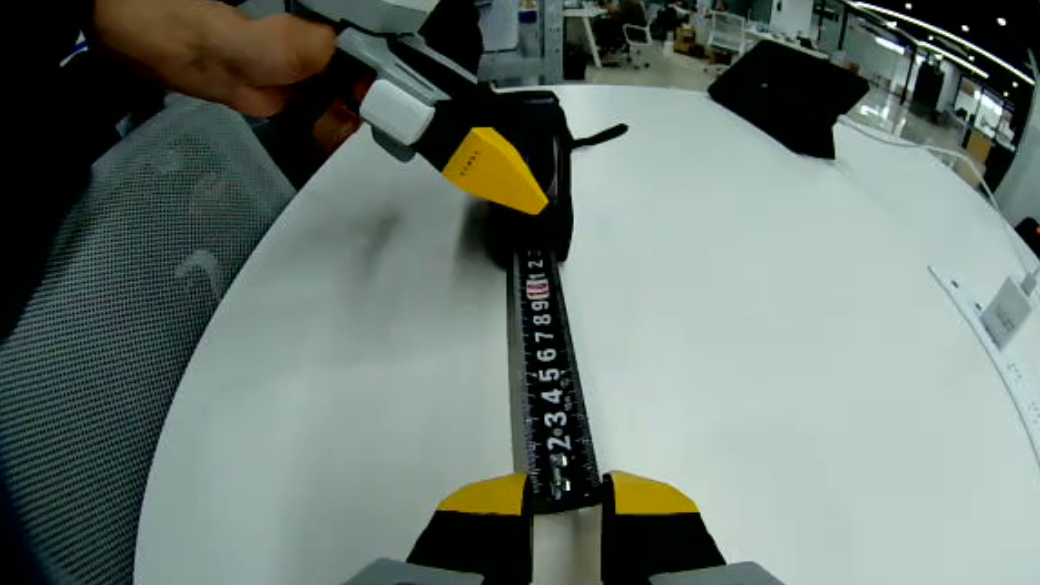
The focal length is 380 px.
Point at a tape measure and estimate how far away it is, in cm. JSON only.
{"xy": [558, 440], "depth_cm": 11.9}
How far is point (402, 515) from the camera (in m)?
0.12
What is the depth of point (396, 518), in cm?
11.6
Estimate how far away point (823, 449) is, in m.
0.14
